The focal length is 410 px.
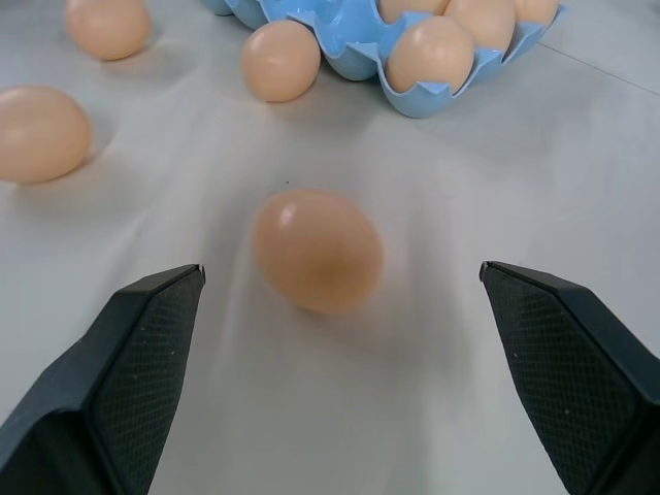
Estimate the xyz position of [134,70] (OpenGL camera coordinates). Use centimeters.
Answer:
(-12.1, 11.2, -25.7)

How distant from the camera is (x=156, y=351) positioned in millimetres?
73

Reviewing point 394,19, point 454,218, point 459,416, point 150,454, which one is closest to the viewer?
point 150,454

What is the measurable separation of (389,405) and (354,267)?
0.154 feet

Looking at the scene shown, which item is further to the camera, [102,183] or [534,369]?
[102,183]

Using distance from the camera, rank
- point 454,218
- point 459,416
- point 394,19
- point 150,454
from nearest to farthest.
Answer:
point 150,454 < point 459,416 < point 454,218 < point 394,19

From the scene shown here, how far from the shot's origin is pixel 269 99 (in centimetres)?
22.0

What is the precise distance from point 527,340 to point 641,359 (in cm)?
2.3

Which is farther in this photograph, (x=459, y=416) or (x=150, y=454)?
(x=459, y=416)

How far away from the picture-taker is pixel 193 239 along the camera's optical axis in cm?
17.1

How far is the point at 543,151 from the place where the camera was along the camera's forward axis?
22.0 centimetres

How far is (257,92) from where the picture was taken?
0.22 metres

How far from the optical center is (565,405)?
0.07 m

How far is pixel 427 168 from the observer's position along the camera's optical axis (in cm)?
20.9

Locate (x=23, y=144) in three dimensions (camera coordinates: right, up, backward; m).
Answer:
(-0.122, 0.041, -0.163)

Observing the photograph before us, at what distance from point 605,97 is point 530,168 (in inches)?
3.94

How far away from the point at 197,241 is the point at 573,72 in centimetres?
26.8

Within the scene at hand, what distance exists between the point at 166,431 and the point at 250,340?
6.6cm

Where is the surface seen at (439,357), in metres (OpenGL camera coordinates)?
(0.041, -0.039, -0.143)

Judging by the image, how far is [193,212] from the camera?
0.18 metres

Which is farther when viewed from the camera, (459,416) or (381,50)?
(381,50)

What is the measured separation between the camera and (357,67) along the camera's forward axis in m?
0.22

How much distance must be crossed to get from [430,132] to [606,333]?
7.11 inches
